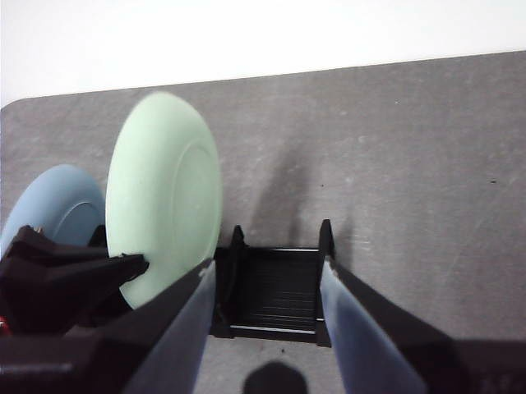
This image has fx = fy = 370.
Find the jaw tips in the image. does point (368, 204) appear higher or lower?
Point (368, 204) is higher in the image.
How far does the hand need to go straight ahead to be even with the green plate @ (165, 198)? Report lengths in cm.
Only counting the approach direction, the green plate @ (165, 198) is forward of the fingertip plane by 17.1 cm.
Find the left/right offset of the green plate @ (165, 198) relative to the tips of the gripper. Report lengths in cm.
The TCP must translate sideways to align with the green plate @ (165, 198), by 8.4 cm to the left.
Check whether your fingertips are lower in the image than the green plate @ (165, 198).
Yes.
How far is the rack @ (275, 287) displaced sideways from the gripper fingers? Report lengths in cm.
The left-right offset of the rack @ (275, 287) with respect to the end effector is 0.7 cm to the right.
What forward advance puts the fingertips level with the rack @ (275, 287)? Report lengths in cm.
Counting only the direction the gripper points, the rack @ (275, 287) is ahead of the jaw tips by 28.5 cm.
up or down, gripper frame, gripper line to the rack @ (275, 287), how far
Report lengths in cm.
On the wrist cam picture, the rack @ (275, 287) is away from where the fingers aim, vertically, by 20.2 cm down.
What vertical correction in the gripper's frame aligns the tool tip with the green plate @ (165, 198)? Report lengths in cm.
In the gripper's frame, the vertical correction needed to align with the green plate @ (165, 198) is 3.7 cm down.
